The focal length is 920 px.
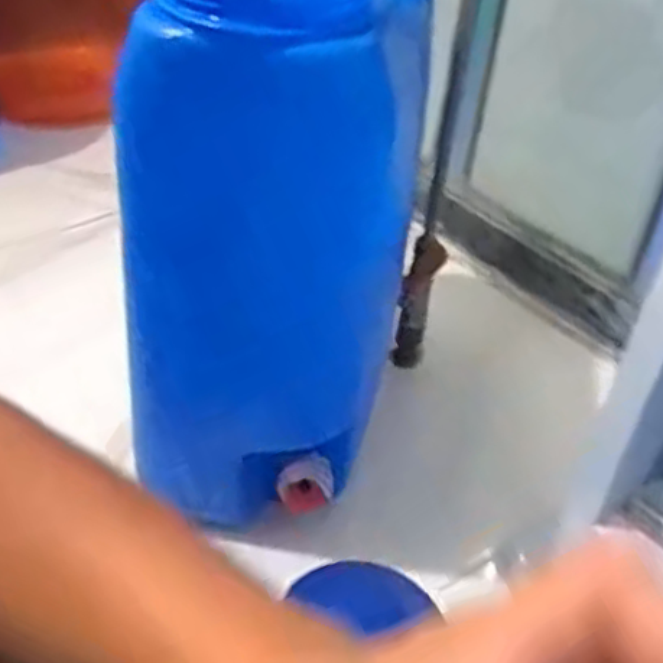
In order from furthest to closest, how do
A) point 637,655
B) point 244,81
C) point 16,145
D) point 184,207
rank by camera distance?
point 16,145 → point 184,207 → point 244,81 → point 637,655

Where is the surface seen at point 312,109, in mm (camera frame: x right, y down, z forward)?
(-12, -128, 534)

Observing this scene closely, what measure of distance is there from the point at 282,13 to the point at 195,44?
48 mm

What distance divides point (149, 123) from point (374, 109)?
0.131 m

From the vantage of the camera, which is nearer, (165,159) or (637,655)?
(637,655)

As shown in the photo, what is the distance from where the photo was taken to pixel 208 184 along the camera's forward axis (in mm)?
566

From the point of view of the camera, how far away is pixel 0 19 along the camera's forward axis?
1201mm

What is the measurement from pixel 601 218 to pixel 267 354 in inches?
16.76

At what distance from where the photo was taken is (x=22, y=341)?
1025mm

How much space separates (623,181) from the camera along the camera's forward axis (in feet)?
2.901

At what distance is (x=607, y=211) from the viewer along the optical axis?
0.906 m

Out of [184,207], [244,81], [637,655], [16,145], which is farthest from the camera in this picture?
[16,145]

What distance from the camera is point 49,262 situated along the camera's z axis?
1.014m

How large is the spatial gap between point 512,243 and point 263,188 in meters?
0.475

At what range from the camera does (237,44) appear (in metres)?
0.489

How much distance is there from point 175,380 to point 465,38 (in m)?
0.487

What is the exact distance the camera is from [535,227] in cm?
96.2

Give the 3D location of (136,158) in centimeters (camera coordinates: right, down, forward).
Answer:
(-11.6, -10.2, 53.9)

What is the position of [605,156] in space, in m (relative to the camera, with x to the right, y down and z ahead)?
(0.254, -0.163, 0.888)

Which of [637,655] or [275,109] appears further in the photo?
[275,109]

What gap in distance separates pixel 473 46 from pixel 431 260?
250 millimetres

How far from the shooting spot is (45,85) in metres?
1.371
